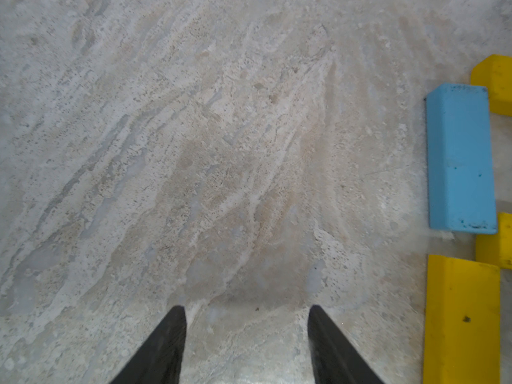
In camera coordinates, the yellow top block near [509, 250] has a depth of 12.7 cm.
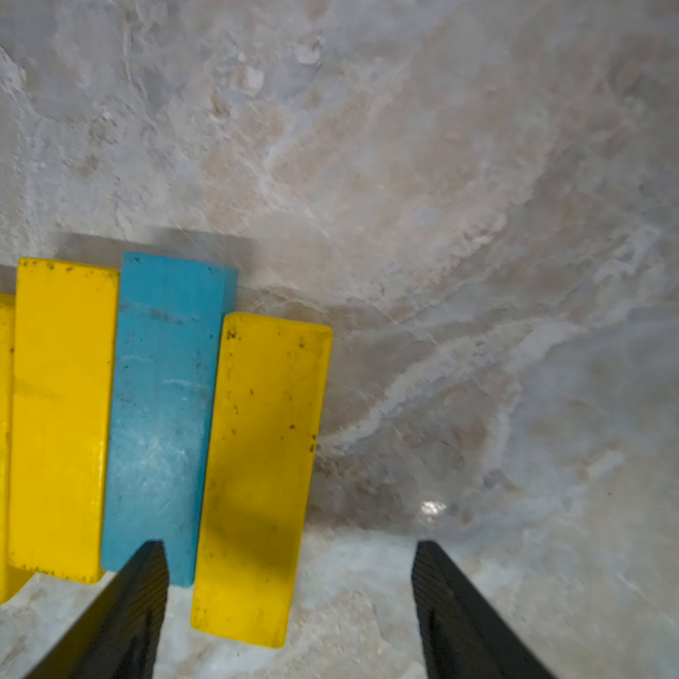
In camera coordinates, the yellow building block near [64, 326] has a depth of 10.6 cm.
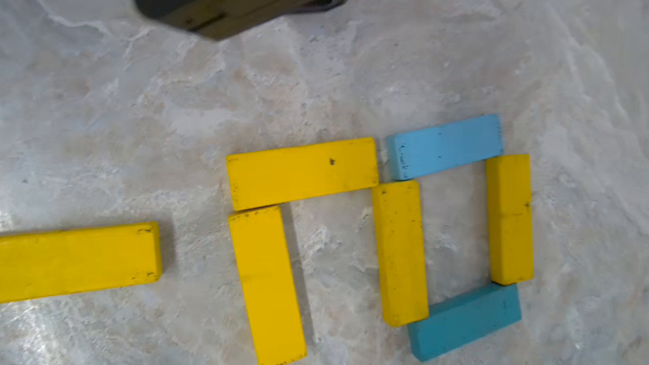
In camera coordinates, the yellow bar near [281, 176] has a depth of 21.5 cm.
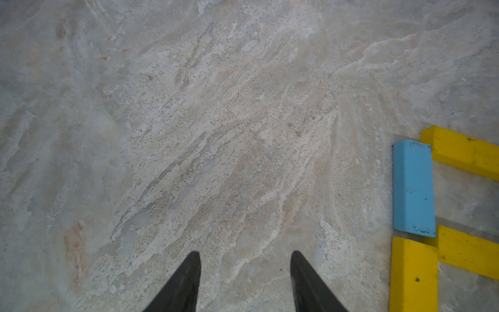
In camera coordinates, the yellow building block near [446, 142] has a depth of 18.2 cm.
